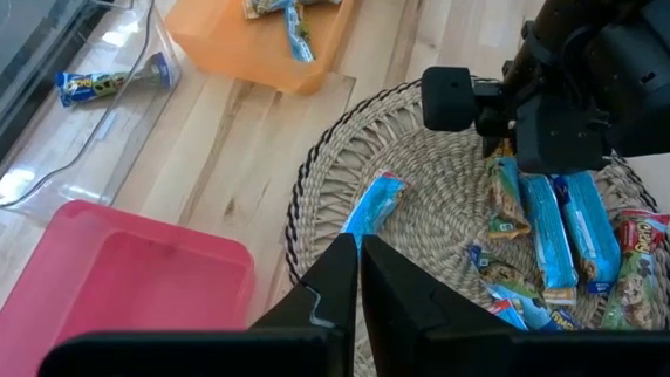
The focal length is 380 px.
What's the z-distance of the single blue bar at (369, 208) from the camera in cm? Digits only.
36.4
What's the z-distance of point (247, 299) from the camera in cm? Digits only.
35.9
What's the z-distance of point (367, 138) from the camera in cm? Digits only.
41.9
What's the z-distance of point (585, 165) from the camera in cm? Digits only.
26.8
